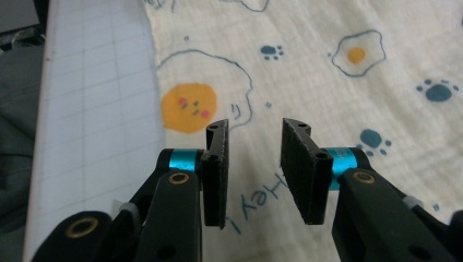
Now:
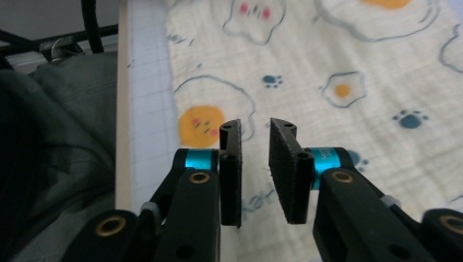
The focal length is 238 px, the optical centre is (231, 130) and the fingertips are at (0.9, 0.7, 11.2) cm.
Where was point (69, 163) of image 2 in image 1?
[5, 175]
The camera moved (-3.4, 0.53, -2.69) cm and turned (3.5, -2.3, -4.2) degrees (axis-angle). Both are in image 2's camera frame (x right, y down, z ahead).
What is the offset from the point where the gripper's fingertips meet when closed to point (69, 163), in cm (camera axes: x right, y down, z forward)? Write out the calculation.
Same point in image 1: (5, 175)
Lens distortion: small
Corrected for the turn = (5, 175) rotated by (-3.5, 2.3, 4.2) degrees = (17, 172)
Disparity in x = 17 - 69 = -52 px
Pixels from centre = 17 - 231 = -214 px
Depth = (focal length * move right - pixels from centre * move ahead) / disparity = (238 * (-3.4) - (-214) * (-2.69)) / (-52) = (-809.2 - 575.66) / (-52) = -1384.86 / (-52) = 26.6 cm
Right of the camera ≈ -18.3 cm
Down from the camera ≈ 3.7 cm
Offset = (right, down, depth) - fingertips = (-18.3, 3.7, 26.6) - (0.9, 0.7, 11.2) = (-19.2, 3.0, 15.4) cm
Between the fingers? no
